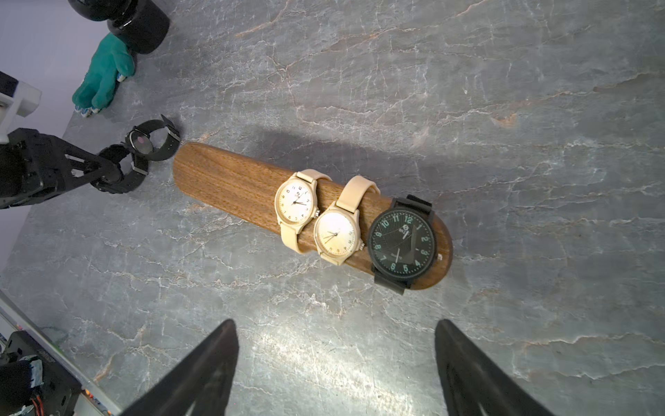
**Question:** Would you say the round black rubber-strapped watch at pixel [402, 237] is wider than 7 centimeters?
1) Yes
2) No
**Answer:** 2

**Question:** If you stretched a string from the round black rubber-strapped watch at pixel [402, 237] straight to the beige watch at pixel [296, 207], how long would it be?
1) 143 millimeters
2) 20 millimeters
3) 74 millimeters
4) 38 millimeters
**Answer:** 3

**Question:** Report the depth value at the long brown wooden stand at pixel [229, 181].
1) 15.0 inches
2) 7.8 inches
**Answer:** 2

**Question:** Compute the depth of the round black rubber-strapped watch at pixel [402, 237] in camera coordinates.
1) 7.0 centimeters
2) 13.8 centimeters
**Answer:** 2

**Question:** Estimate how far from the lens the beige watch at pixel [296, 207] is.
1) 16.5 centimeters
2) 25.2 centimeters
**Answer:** 1

